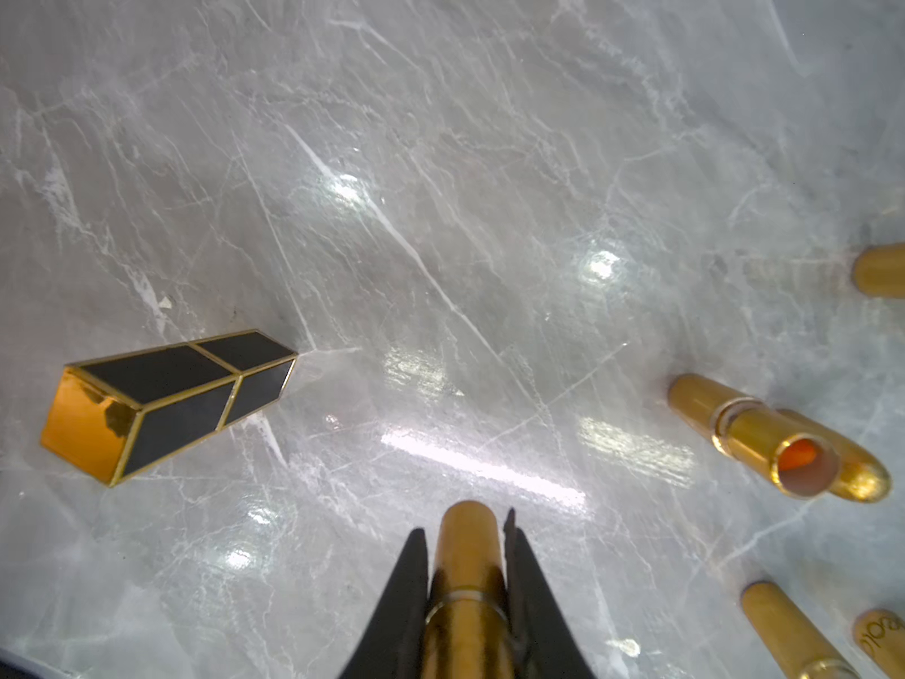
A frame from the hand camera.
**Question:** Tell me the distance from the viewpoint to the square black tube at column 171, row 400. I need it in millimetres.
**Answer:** It's about 104 mm away.

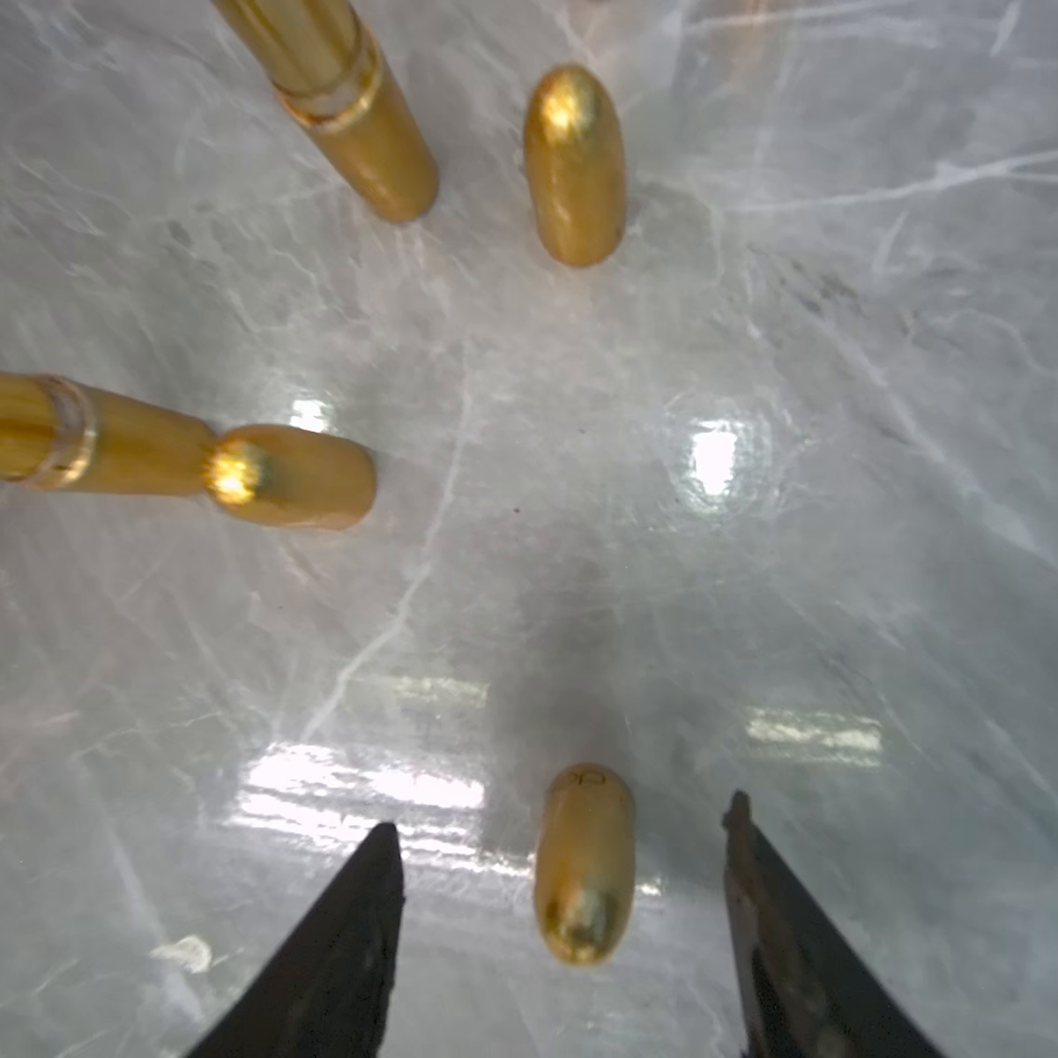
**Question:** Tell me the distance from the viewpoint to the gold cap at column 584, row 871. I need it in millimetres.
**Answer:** It's about 97 mm away.

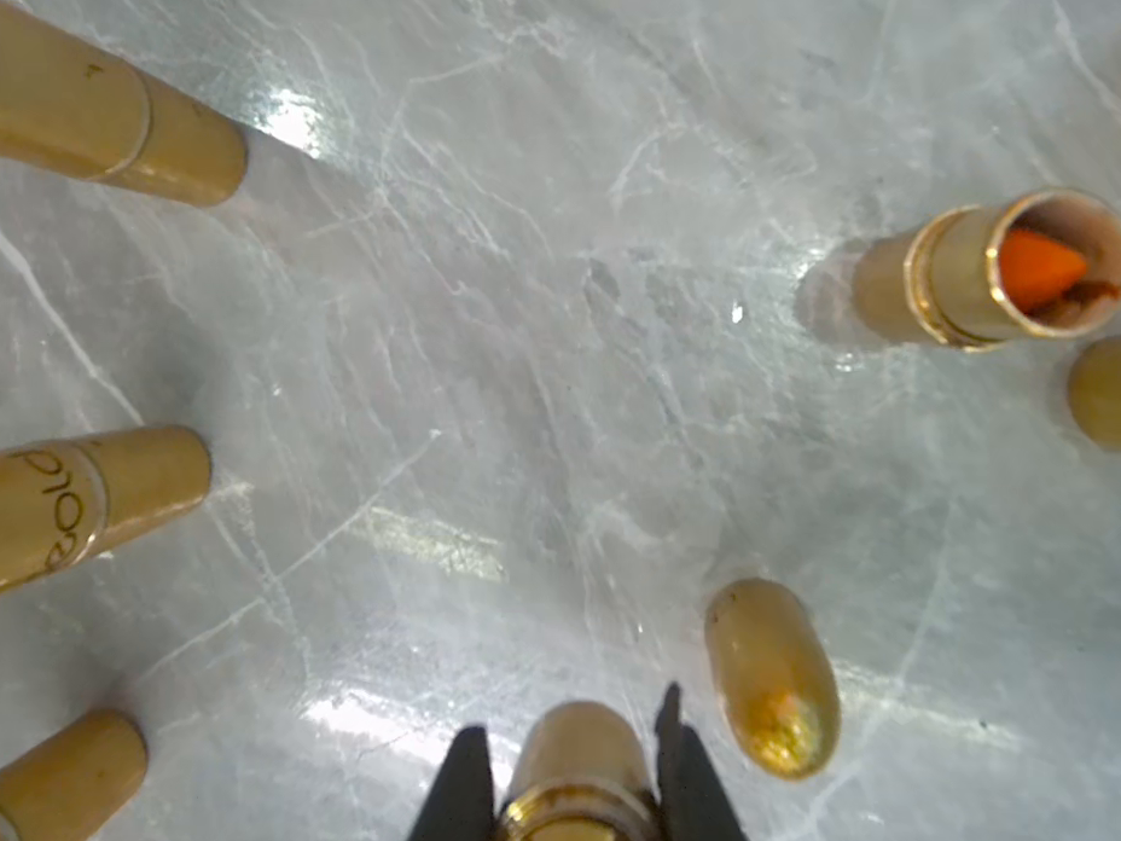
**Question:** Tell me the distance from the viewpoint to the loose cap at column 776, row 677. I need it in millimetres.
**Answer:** It's about 120 mm away.

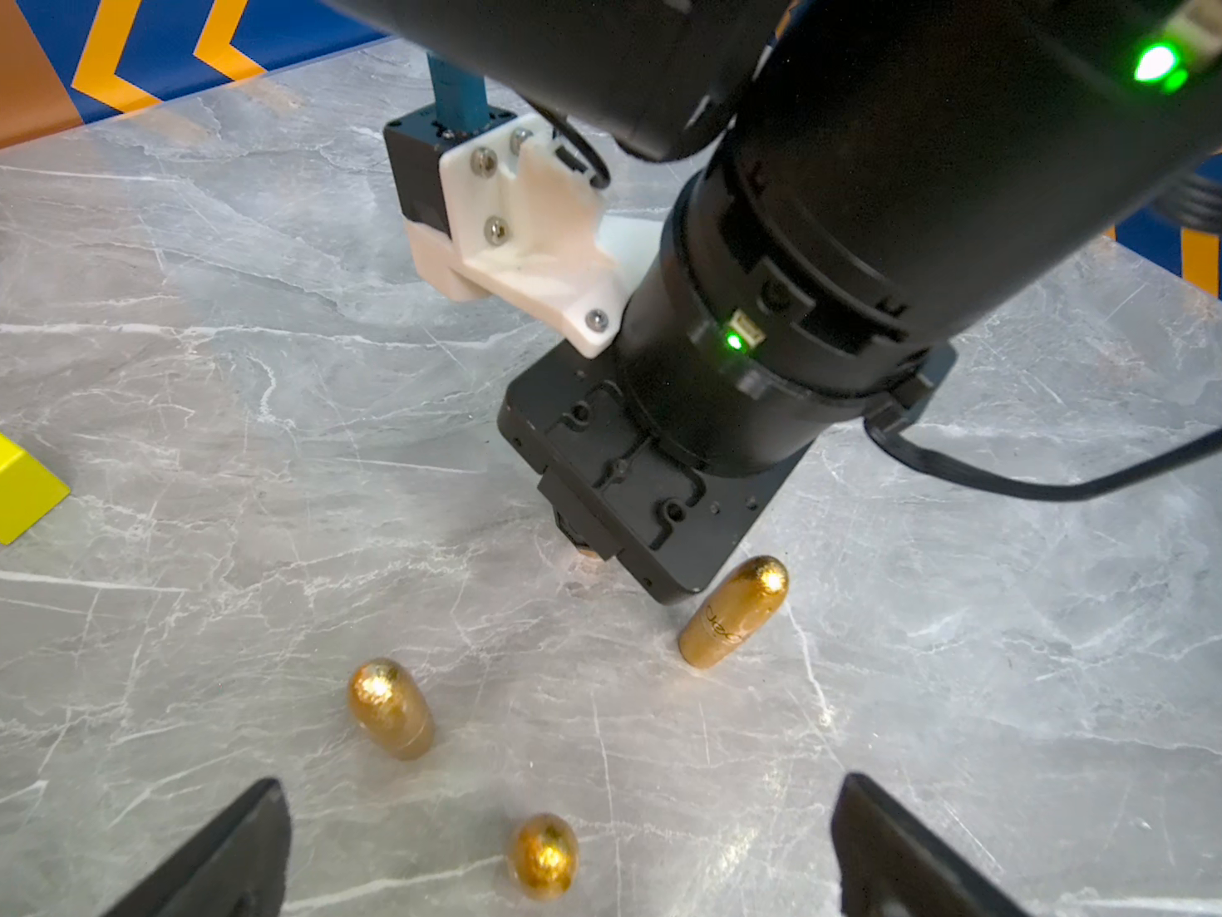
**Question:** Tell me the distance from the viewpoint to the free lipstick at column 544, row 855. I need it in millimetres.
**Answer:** It's about 131 mm away.

